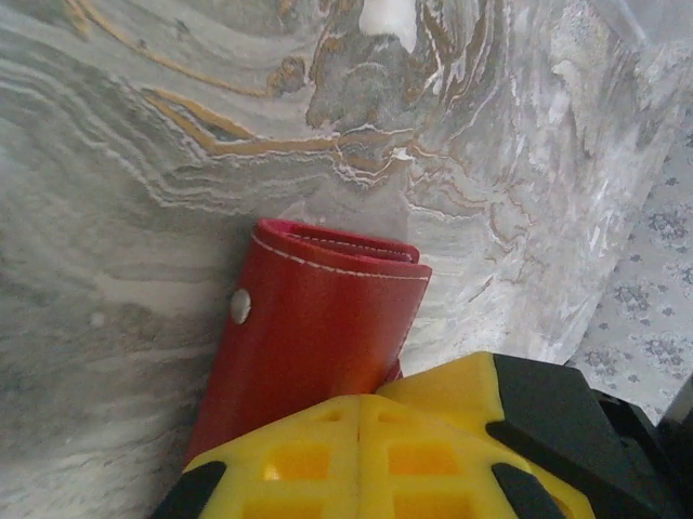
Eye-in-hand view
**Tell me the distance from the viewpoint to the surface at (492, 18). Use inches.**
approximately 5.0 inches

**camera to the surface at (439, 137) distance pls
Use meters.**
approximately 0.131 meters

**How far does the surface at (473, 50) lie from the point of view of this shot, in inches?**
approximately 5.0 inches

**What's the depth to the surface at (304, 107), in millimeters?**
approximately 89 millimeters

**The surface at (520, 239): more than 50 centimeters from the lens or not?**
no

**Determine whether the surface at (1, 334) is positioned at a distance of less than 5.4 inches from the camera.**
yes

